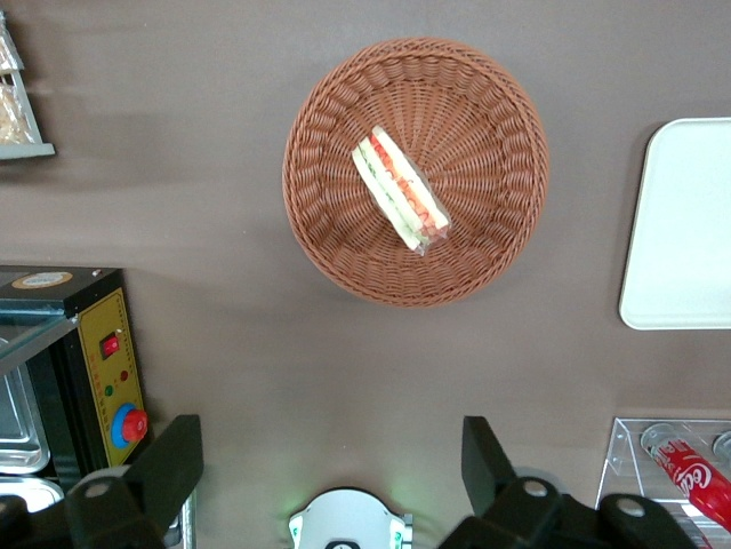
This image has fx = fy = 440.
To measure how far the sandwich is from the gripper, holding the tape's zero end at the sandwich, which way would the tape run as seen from the camera, right or left? left
In a left-right flipped copy of this image, is the gripper to the left or right of the sandwich? right
